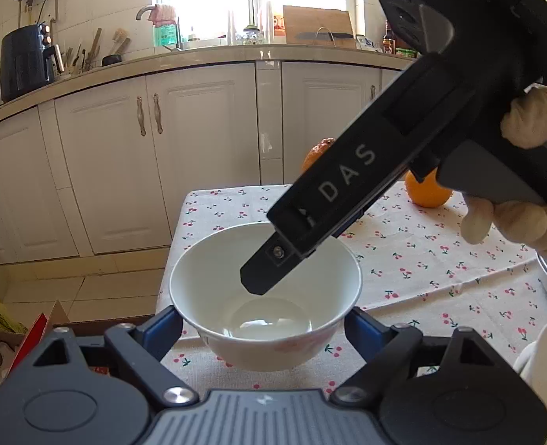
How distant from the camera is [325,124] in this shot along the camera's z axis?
40.58 inches

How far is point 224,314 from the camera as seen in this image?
0.580ft

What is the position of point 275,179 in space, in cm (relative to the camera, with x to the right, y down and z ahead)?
(0.8, -16.4, 110.2)

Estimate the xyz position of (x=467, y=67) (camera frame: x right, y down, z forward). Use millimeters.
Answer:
(60, -49, 67)

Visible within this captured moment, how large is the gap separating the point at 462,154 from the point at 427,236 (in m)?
0.287

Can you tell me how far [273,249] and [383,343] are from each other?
59mm

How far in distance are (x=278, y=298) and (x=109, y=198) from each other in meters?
1.049

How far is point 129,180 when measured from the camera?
99.5cm

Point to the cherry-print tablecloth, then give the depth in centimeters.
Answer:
(425,259), 30.4 centimeters

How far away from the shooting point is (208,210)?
16.09 inches

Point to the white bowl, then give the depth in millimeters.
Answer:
(269, 315), 181 millimeters

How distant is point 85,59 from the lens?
1.061 m

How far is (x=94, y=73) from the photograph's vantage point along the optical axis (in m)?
0.755

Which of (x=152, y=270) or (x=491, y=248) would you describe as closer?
(x=491, y=248)

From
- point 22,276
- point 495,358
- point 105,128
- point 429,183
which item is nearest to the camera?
point 495,358

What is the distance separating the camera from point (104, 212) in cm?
103.5

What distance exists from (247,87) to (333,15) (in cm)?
79.3

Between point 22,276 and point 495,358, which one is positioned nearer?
point 495,358

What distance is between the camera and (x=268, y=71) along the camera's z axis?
35.61 inches
